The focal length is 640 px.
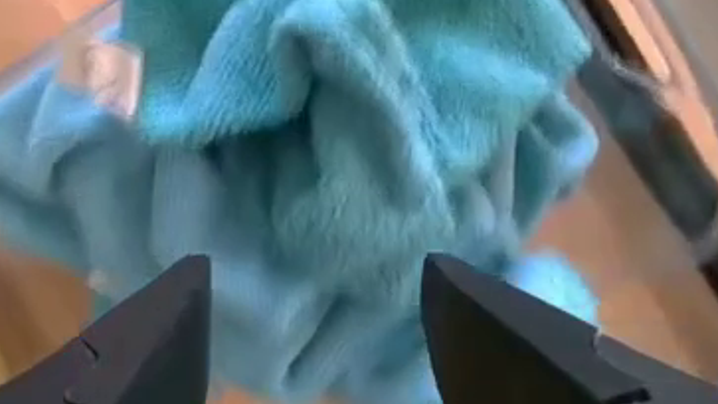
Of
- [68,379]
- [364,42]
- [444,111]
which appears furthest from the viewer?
[444,111]

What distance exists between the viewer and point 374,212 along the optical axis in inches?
7.00

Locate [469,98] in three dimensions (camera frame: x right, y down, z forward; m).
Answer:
(0.032, -0.031, 0.197)

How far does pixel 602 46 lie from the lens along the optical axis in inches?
11.60

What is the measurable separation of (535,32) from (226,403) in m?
0.210

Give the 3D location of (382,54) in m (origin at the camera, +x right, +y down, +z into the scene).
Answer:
(0.006, -0.040, 0.174)

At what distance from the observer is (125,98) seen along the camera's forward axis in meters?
0.184

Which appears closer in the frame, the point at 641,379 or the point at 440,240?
the point at 641,379

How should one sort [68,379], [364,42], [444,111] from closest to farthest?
[68,379] → [364,42] → [444,111]

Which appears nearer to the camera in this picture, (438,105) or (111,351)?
(111,351)

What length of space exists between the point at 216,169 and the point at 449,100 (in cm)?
7.3

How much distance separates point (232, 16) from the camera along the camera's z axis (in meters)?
0.179

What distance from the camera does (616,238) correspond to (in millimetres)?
316

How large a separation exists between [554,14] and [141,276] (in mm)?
161

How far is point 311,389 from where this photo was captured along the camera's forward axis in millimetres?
202

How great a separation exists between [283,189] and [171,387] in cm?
11.1

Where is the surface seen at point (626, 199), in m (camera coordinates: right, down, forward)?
(0.120, -0.002, 0.314)

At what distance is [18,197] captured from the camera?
217 mm

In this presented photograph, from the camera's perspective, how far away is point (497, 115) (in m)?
0.199

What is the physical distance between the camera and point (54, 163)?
0.649 ft

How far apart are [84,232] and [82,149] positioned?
1.36 inches

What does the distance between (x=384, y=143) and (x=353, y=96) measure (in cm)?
1.5

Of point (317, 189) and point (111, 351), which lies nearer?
point (111, 351)
